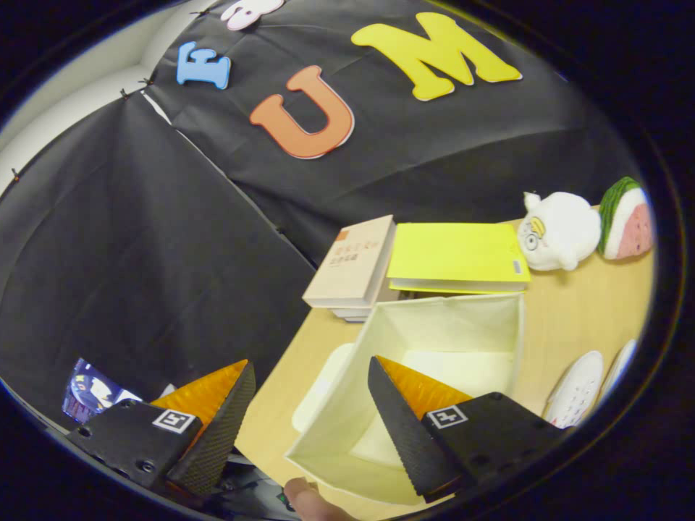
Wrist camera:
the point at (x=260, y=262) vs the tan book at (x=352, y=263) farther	the point at (x=260, y=262)
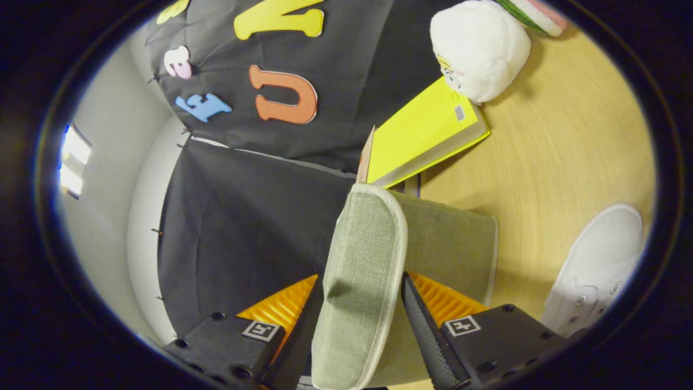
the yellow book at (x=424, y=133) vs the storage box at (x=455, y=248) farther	the yellow book
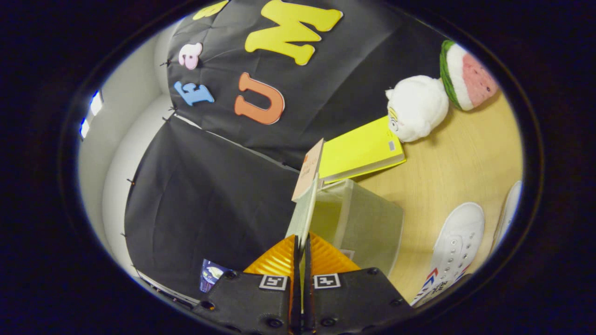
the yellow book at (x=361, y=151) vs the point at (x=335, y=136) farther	the point at (x=335, y=136)
